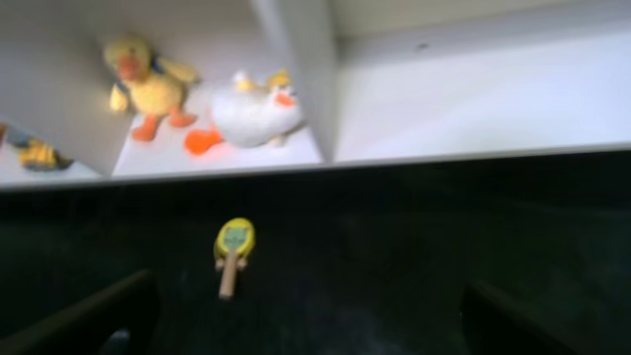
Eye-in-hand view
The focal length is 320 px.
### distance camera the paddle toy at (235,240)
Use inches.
17.5

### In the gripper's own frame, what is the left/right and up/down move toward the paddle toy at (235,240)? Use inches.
left 4.5 and down 8.2

